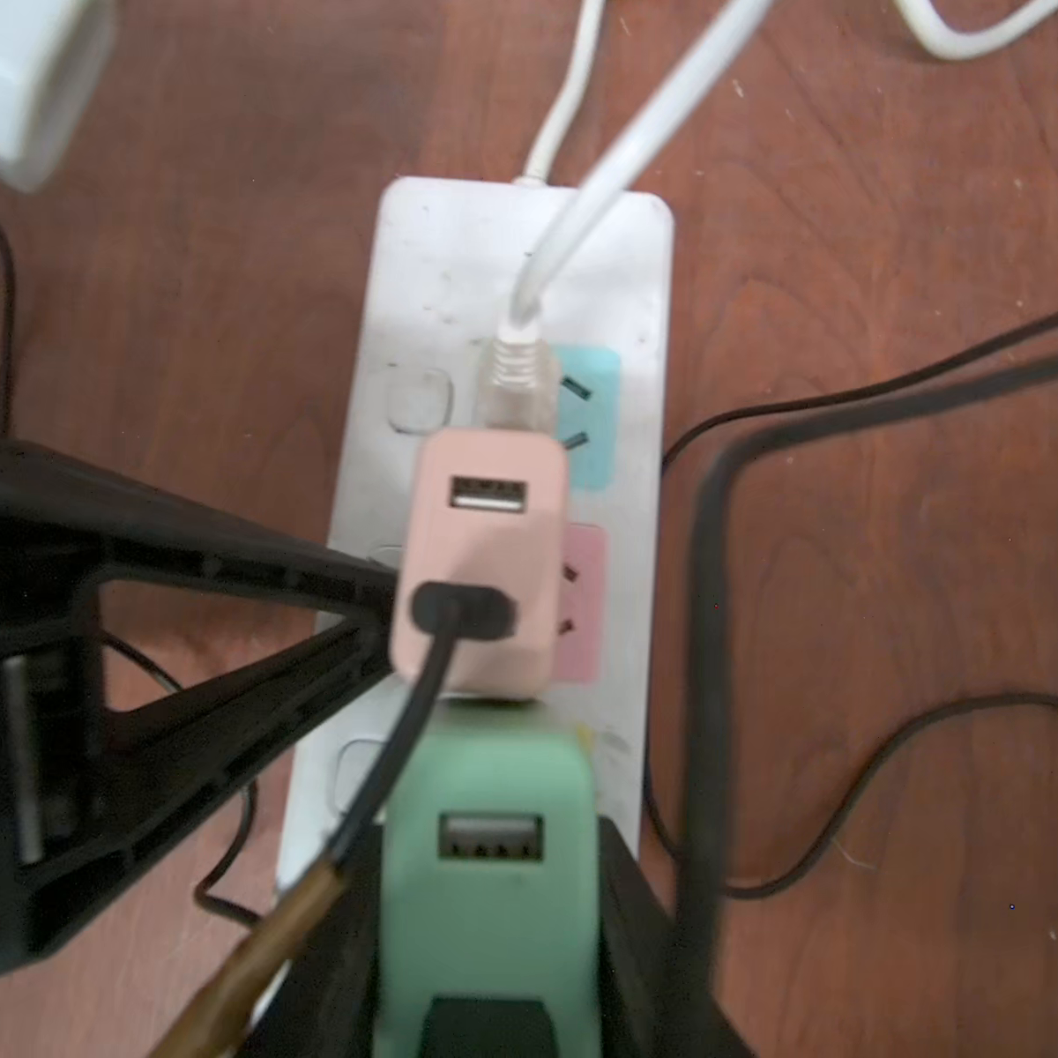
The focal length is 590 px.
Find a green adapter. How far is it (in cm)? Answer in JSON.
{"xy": [488, 868], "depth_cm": 7.1}
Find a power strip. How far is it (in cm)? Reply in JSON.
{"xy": [453, 229], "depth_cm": 15.5}
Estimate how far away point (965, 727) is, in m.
0.151
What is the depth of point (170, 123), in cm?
19.9
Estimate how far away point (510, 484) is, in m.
0.089
